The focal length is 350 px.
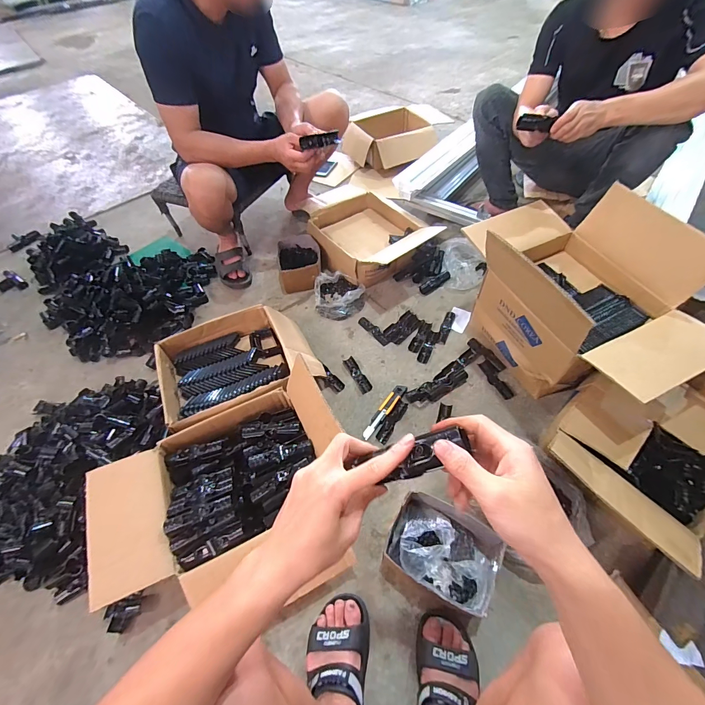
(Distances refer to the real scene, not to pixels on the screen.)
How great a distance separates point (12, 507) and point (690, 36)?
1.933m

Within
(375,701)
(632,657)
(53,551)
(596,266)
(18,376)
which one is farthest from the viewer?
(18,376)

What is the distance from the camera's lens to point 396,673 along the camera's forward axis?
25.19 inches

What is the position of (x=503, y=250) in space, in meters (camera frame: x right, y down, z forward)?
(0.329, -0.223, 0.759)

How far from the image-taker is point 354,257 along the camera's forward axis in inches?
46.06

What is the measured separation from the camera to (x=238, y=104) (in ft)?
3.629

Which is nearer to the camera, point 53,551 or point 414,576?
point 414,576

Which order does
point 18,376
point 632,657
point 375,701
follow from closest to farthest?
1. point 632,657
2. point 375,701
3. point 18,376

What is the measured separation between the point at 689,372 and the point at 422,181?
98.1 cm

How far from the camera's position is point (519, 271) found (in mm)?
751

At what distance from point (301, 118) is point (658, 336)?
3.830 feet

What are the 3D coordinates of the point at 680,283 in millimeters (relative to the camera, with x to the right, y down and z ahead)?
(705, -147, 747)

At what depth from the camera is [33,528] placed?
0.758 m

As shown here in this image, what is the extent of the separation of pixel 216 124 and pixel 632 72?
3.879 ft

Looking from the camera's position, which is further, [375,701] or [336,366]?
[336,366]

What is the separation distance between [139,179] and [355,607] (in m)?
2.151

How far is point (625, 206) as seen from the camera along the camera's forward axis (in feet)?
2.642

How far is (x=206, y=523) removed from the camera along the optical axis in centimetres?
65.7

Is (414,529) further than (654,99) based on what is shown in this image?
No

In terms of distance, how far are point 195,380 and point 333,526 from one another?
0.772 m

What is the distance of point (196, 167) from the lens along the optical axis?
947 millimetres

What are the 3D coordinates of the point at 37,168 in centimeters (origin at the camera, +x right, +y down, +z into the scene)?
(-179.4, -104.6, 197.9)

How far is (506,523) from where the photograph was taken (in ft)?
0.912
